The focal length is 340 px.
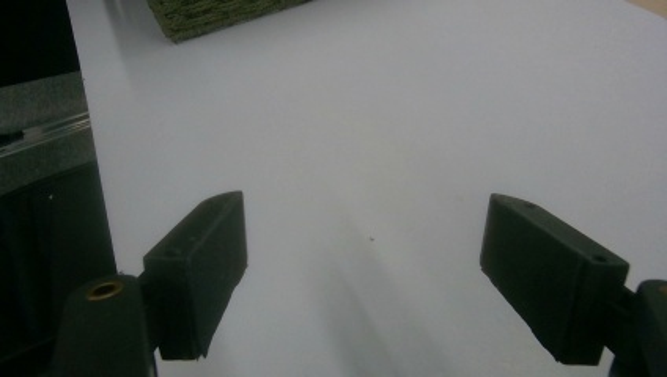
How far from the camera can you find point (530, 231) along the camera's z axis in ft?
0.26

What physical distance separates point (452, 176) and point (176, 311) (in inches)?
7.52

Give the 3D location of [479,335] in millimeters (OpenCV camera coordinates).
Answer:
(71, 72, 166)

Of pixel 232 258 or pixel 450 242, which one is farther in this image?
pixel 450 242

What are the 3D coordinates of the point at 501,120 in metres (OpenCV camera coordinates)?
(0.124, -0.050, 0.251)

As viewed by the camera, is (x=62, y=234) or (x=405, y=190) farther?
(x=62, y=234)

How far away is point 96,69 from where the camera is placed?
298 millimetres

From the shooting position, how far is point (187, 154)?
23.9cm

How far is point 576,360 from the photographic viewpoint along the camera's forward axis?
71 mm

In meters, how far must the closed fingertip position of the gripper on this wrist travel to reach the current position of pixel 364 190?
0.11

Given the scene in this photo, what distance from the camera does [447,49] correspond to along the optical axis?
0.995ft

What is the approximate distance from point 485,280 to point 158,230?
18.9 cm

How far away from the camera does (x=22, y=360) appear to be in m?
0.20

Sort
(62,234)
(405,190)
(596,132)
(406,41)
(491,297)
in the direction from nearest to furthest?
(491,297), (405,190), (596,132), (62,234), (406,41)

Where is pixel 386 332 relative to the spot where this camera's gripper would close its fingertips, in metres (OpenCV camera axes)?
(0.017, 0.064, 0.056)

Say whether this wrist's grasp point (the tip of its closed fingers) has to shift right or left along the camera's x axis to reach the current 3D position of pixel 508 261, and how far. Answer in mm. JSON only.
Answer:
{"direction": "right", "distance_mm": 37}

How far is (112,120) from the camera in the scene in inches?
10.25

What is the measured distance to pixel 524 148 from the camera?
0.23 metres

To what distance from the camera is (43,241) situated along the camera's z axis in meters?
0.26

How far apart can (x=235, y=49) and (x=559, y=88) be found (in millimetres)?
276

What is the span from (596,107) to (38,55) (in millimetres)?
1610

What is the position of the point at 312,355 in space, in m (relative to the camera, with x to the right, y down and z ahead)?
(-0.010, 0.080, 0.163)

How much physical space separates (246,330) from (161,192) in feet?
0.36

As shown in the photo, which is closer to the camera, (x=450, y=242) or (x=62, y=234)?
(x=450, y=242)

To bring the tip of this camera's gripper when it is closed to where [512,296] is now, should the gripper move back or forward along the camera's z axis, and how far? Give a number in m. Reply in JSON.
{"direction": "back", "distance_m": 0.025}

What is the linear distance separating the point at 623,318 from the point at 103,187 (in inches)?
10.30

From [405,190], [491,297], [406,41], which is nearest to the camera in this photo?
[491,297]
